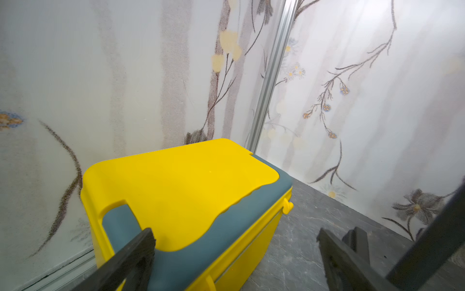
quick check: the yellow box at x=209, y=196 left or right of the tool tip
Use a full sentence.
To reach the yellow box at x=209, y=196, the hand has to go left.
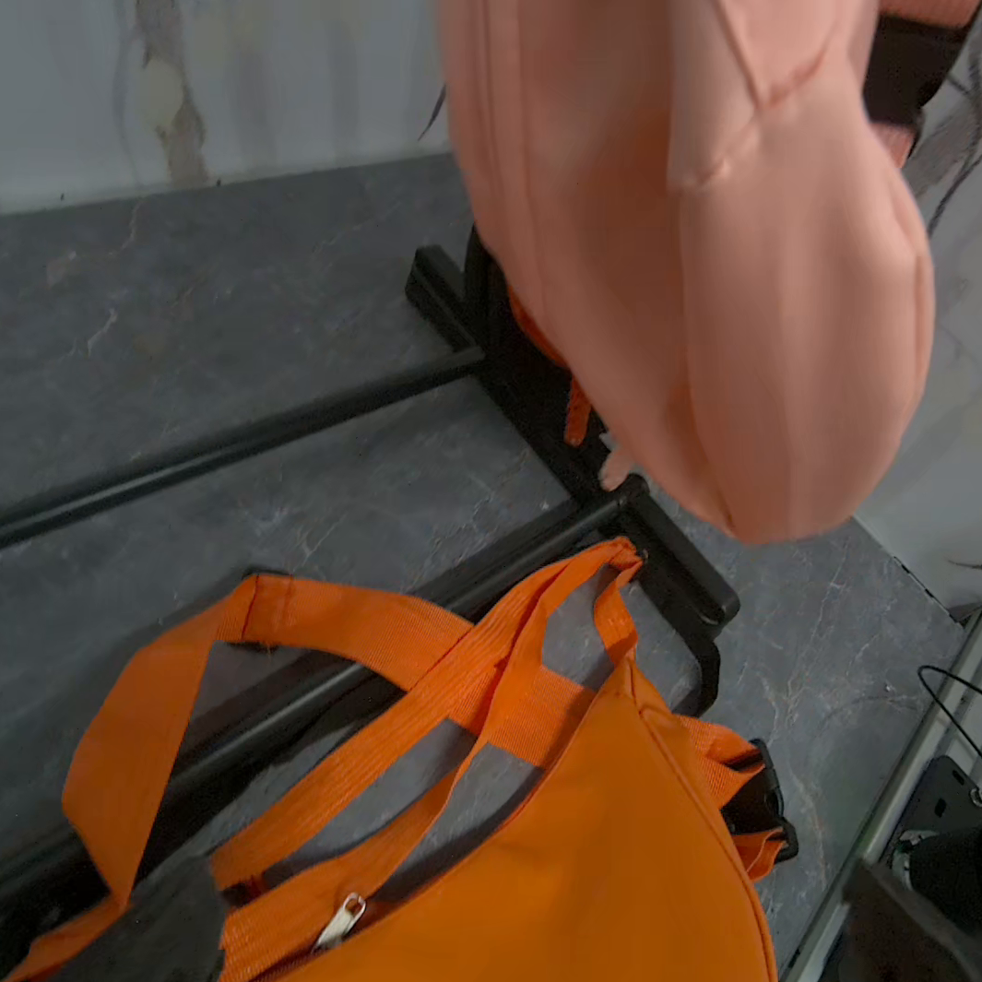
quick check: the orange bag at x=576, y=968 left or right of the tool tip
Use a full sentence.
To reach the orange bag at x=576, y=968, the hand has to go right.
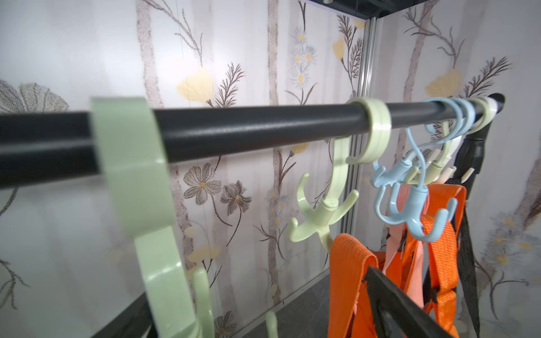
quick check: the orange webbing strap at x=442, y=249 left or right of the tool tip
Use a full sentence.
To reach the orange webbing strap at x=442, y=249, the hand has to go right.
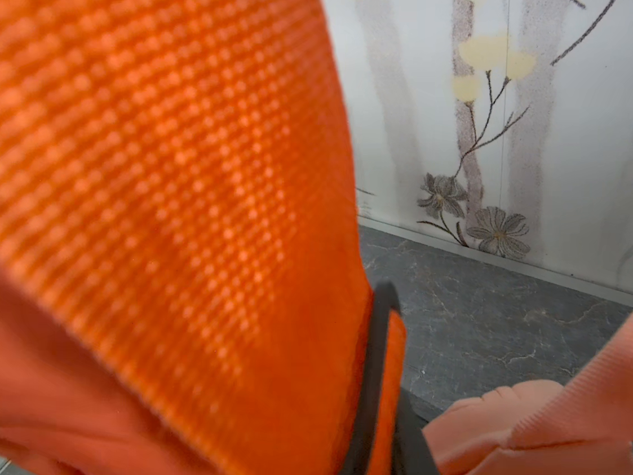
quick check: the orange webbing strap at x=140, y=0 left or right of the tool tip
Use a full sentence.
To reach the orange webbing strap at x=140, y=0, the hand has to go left.
